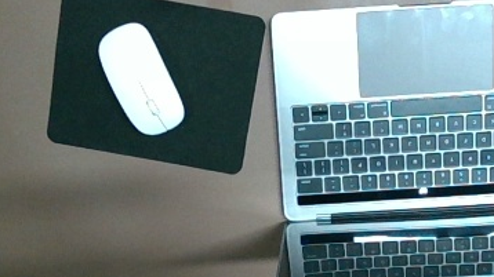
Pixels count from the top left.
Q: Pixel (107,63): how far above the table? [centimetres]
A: 2.0
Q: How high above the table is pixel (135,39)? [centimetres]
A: 1.6
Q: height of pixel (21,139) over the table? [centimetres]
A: 0.0
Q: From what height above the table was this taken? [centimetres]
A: 55.0
